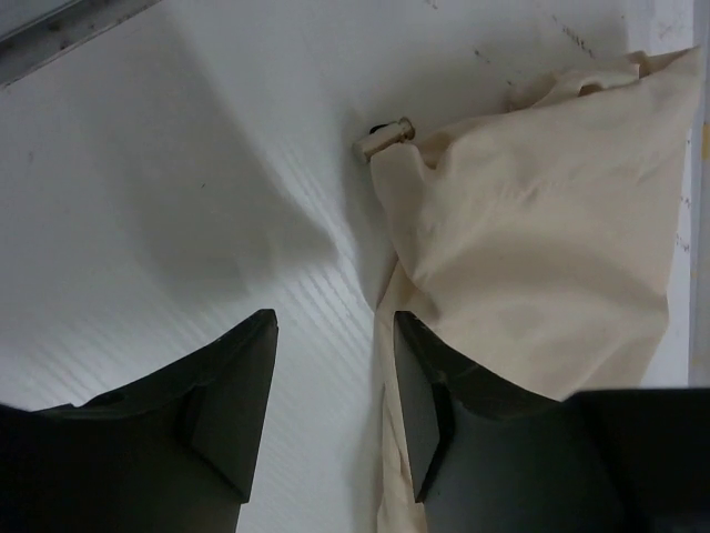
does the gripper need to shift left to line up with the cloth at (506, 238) No.
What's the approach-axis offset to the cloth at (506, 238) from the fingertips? Around 55 millimeters.
